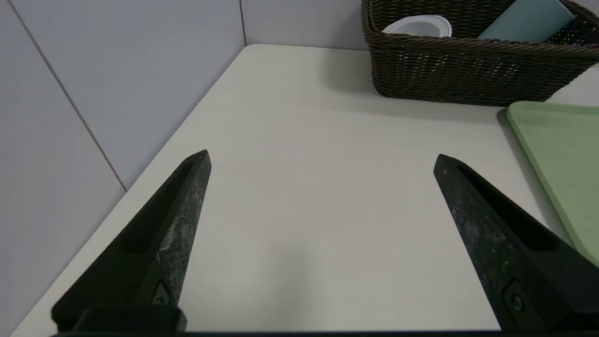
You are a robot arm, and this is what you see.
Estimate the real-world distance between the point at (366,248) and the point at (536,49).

29.4 cm

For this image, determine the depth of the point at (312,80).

48.6 cm

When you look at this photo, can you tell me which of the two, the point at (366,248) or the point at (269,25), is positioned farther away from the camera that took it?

the point at (269,25)

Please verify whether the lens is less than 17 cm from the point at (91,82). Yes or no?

no

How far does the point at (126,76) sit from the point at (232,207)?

16.9 cm

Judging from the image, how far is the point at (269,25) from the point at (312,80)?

17.4 cm

